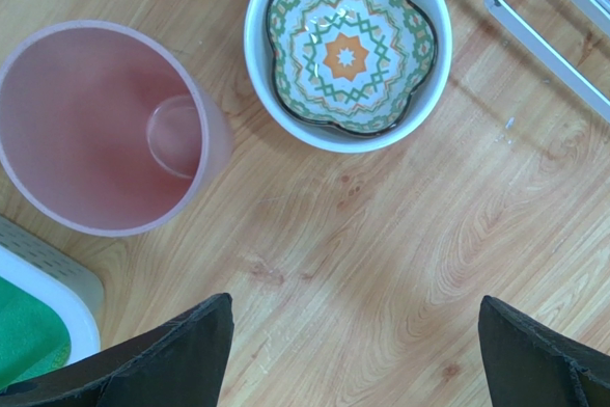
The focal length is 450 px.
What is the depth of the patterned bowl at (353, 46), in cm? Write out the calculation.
Physical span ~ 9.4 cm
Edge pixels: (273, 68), (432, 68)
Span in pixels = 432 - 273 = 159 px
Depth = focal length * physical span / span in pixels = 450 * 9.4 / 159 = 26.6 cm
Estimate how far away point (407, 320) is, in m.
0.352
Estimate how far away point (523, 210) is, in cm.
33.9
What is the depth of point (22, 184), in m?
0.187
